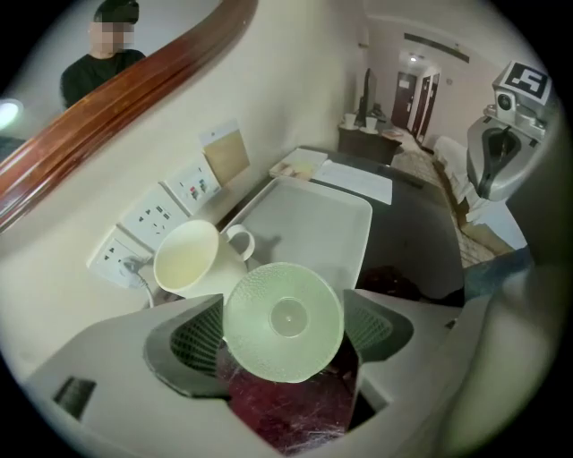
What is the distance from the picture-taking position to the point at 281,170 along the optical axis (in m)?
0.364

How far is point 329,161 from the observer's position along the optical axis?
398mm

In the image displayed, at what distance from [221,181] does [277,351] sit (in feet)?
1.007

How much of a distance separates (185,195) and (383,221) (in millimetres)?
395

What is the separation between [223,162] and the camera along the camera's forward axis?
0.261 meters

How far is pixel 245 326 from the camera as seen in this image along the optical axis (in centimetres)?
7.1

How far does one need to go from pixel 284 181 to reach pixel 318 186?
0.085m

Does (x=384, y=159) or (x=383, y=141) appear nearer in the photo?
(x=383, y=141)

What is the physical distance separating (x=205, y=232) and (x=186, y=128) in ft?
0.636

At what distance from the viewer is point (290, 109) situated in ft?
1.196

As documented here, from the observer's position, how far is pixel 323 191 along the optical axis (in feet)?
0.943

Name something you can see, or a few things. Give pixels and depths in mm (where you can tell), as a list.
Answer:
- white mug (189, 258)
- tray (313, 223): 247 mm
- translucent green cup (284, 319)

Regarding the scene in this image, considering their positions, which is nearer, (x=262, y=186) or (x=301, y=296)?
(x=301, y=296)

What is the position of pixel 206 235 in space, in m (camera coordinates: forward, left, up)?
(0.132, 0.082, -0.010)

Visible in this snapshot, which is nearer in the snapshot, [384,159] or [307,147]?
[307,147]

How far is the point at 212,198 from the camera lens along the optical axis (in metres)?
0.270

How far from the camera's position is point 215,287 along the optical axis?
122 mm

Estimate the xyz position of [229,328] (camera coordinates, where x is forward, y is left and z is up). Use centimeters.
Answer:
(6.7, 3.2, -6.1)
